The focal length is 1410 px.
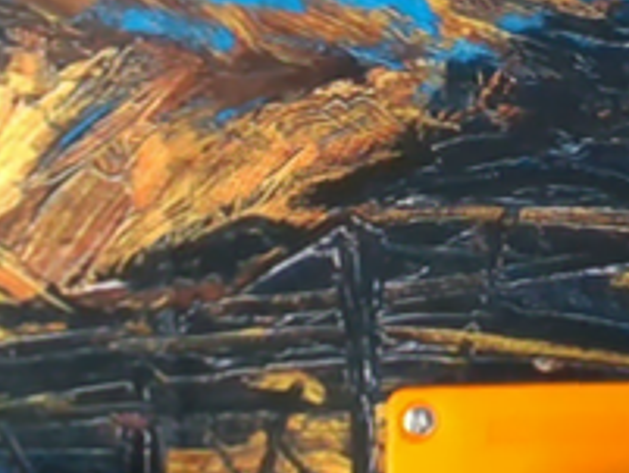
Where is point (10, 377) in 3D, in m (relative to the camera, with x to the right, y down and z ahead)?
(-0.072, 0.034, 0.368)

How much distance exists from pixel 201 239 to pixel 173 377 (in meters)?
0.034

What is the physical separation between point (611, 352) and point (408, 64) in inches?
3.53

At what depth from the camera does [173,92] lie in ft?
1.212

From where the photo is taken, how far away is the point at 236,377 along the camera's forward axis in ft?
1.181

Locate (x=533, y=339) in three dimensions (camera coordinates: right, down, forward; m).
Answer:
(0.054, 0.026, 0.350)

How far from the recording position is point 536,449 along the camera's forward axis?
0.284 m

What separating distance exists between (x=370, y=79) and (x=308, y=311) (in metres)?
0.060

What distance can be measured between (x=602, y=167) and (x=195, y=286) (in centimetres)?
10.5

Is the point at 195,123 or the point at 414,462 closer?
the point at 414,462

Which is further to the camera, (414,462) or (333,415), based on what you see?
(333,415)

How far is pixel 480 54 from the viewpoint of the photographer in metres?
0.359

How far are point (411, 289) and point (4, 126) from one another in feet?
0.359

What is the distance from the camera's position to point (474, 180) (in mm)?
356

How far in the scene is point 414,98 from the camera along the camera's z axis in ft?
1.182

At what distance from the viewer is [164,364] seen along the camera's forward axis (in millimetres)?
363

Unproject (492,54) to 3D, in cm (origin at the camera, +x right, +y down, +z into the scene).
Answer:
(4.5, -4.6, 35.8)

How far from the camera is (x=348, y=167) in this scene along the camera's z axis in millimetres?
361

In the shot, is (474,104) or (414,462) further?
(474,104)

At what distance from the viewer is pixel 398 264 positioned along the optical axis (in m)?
0.357

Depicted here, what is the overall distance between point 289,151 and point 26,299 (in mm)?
73
